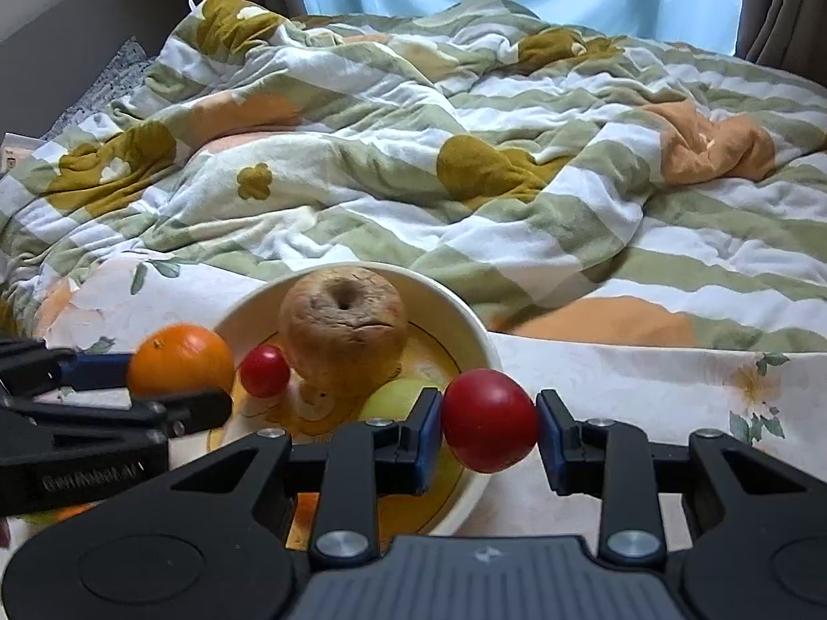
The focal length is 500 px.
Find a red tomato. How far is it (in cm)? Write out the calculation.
Location: (487, 415)
Endpoints: (458, 376), (516, 462)
Size in the image = √((516 − 458)² + (462 − 376)²) = 104 px
Physical size ≈ 2.9 cm
Distance from the camera = focal length × physical size / size in the image = 500 × 2.9 / 104 = 13.9 cm
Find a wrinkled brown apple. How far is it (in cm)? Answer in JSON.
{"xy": [344, 326], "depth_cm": 23.1}
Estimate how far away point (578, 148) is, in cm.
70.3
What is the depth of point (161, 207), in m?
0.740
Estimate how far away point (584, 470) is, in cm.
9.6
